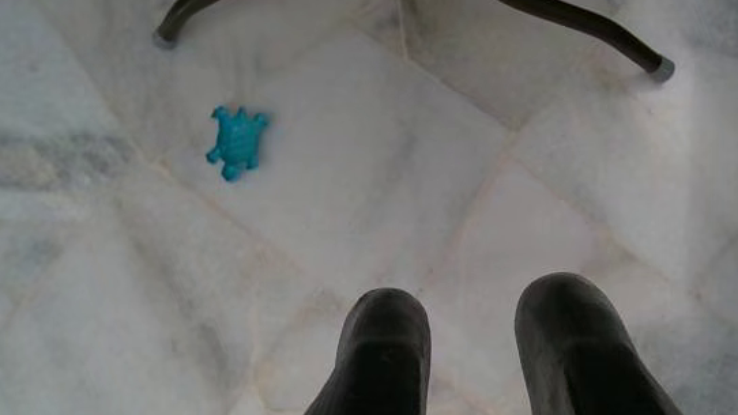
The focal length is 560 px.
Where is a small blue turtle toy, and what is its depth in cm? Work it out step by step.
Position in the image: (237, 139)
Edge pixels: (225, 179), (243, 108)
Size in pixels = √((243 - 225)² + (179 - 108)²) = 73 px
Actual size ≈ 9.3 cm
Distance from the camera = focal length · actual size / size in pixels = 560 · 9.3 / 73 = 71.3 cm
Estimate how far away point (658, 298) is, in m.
0.640
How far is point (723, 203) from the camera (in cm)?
64.1
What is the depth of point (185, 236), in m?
0.704
